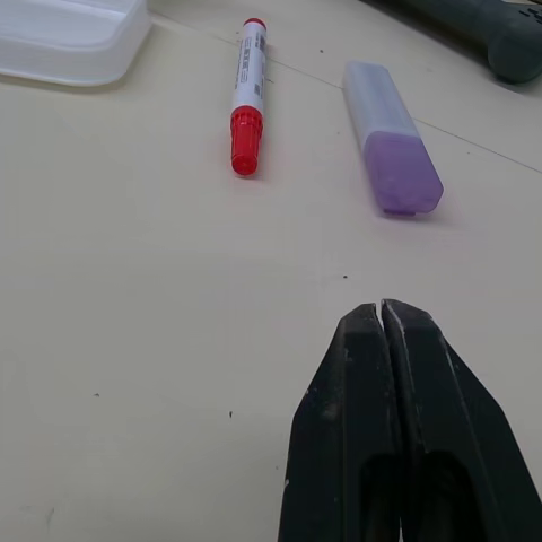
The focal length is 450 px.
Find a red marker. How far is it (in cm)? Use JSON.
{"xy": [247, 94], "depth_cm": 19.5}
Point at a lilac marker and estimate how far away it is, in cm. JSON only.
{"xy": [390, 151], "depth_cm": 17.8}
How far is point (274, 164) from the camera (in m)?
0.178
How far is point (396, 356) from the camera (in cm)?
7.4
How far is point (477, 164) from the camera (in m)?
0.216
